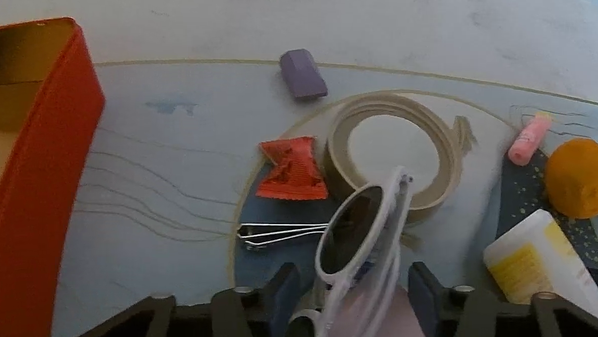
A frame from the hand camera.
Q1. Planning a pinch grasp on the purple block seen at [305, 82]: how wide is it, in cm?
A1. about 2.2 cm

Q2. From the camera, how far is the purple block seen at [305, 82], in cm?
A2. about 22.9 cm

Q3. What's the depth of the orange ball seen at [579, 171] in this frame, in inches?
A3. about 8.0 in

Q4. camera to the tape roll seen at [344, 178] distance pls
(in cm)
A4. about 18.3 cm

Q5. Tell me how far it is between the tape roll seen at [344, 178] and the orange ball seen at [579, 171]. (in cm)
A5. about 14.6 cm

